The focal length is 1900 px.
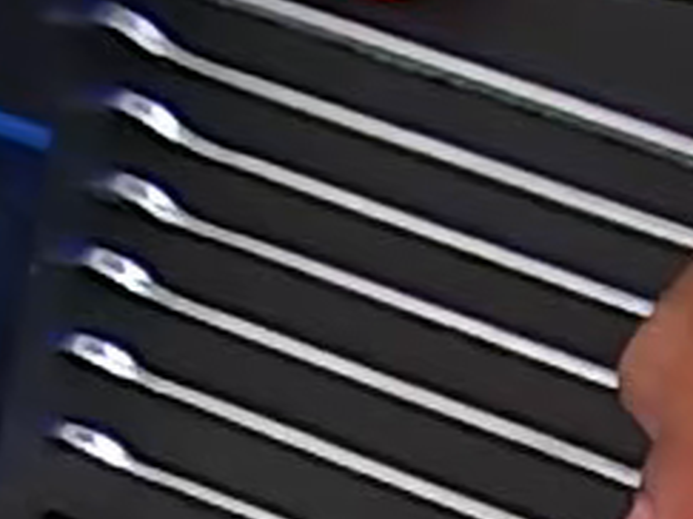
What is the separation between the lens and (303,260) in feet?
2.17

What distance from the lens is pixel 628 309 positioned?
0.64 m

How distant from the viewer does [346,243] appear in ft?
2.17

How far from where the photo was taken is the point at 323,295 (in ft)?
2.15

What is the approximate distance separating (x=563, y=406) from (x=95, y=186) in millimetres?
179

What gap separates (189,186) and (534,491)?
161mm

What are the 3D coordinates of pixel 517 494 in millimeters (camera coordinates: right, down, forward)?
(55, 76, 620)

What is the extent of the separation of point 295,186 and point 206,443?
0.10 meters

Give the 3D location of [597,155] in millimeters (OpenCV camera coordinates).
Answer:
(89, -37, 669)

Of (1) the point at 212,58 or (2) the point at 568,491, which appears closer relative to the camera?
(2) the point at 568,491

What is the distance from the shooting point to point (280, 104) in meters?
0.69

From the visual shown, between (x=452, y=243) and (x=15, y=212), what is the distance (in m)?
0.16

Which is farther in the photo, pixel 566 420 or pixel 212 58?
pixel 212 58

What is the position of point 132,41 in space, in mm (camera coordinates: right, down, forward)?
(-77, -79, 694)

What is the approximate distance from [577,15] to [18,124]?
0.21 metres

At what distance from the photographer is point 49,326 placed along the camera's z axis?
647mm

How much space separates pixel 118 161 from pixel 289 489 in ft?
0.43

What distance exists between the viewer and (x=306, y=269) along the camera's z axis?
2.166ft

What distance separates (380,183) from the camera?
2.208 ft

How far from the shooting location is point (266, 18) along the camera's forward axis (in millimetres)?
701
